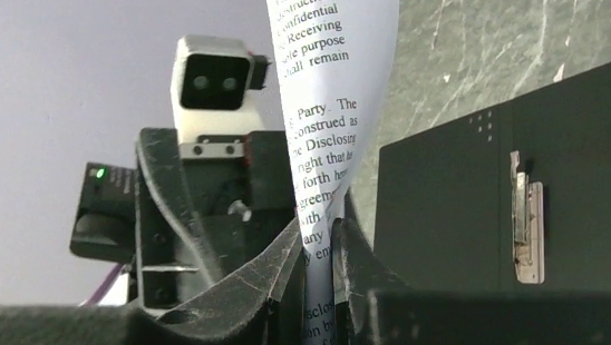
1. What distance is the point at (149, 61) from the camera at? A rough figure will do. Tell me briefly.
I'd estimate 81 cm.
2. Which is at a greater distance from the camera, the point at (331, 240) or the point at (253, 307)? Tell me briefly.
It would be the point at (331, 240).
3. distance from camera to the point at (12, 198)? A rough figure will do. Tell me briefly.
It's 75 cm away.
